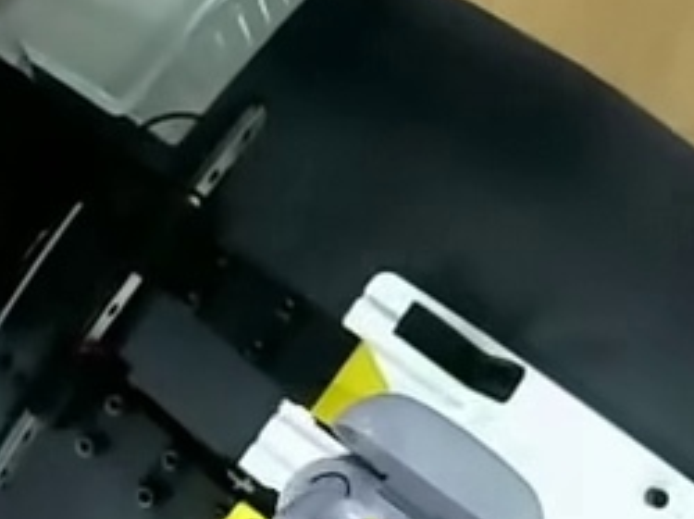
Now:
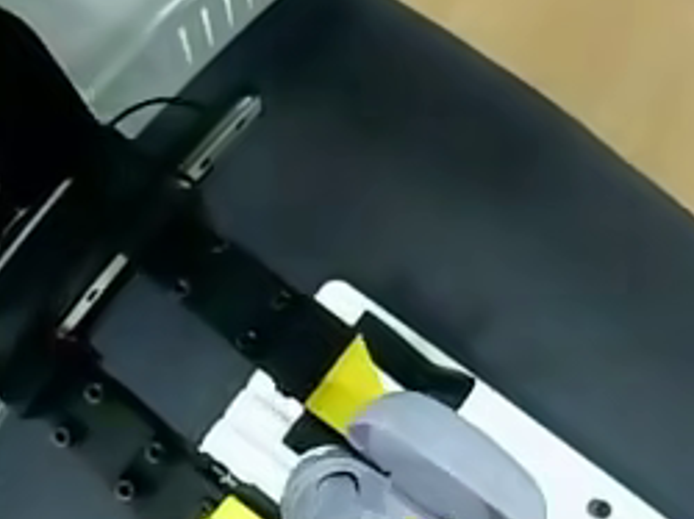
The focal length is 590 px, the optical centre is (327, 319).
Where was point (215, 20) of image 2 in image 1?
[250, 18]
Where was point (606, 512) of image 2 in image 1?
[663, 501]
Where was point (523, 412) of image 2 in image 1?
[579, 400]
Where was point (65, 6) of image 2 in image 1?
[104, 14]
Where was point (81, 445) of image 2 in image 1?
[105, 454]
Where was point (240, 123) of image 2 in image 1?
[246, 133]
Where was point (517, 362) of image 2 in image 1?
[570, 349]
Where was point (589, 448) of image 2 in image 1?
[646, 436]
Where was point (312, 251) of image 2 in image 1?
[360, 244]
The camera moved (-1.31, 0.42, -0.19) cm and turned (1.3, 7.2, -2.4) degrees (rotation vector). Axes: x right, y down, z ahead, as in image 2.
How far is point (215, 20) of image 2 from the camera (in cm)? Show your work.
In image 1: (250, 18)
Lens distortion: too large to triangulate
Estimated depth ≈ 33.5 cm
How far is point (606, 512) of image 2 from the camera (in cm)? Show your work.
In image 1: (663, 501)
Lens distortion: too large to triangulate
Estimated depth ≈ 28.7 cm
